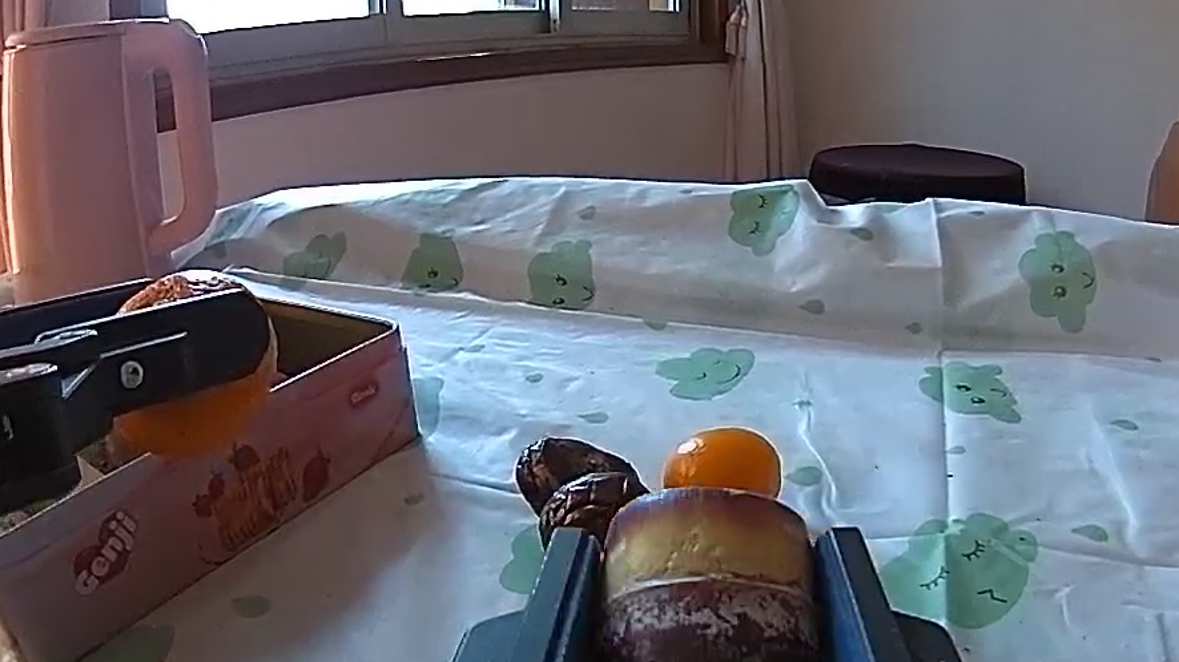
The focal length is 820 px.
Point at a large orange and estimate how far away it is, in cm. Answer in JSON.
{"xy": [737, 459], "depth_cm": 26.0}
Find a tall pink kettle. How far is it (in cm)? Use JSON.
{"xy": [79, 87], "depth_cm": 42.3}
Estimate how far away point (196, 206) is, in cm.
49.4
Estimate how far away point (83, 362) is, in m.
0.11
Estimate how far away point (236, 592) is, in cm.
22.3
